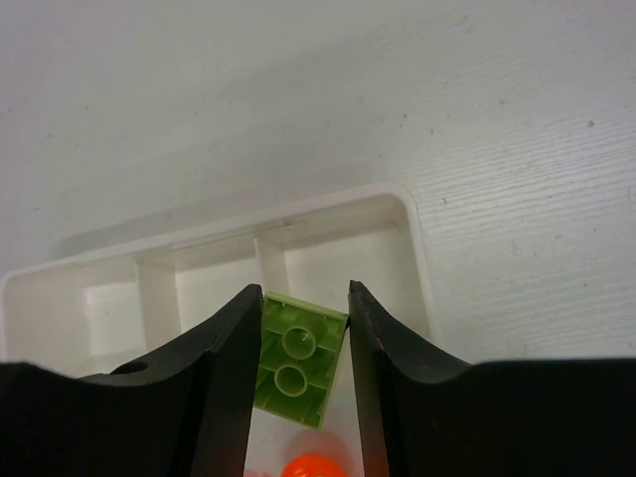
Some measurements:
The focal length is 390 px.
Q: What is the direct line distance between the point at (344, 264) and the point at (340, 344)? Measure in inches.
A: About 4.4 inches
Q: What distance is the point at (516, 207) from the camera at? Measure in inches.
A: About 8.8 inches
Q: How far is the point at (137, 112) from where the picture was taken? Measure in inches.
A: About 12.2 inches
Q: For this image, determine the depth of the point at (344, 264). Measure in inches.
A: About 9.7 inches
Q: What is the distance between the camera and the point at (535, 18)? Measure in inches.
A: About 8.9 inches
